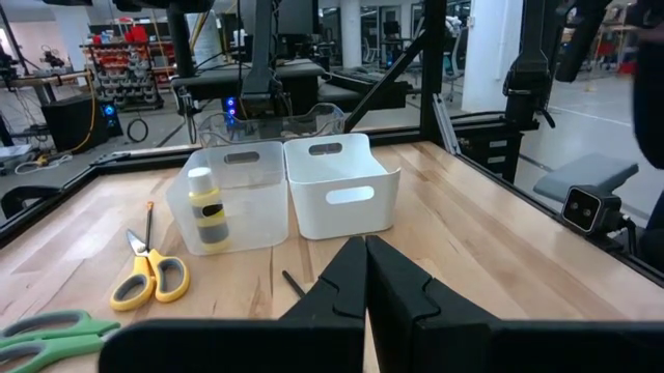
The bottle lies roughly 12 in from the fingertips.
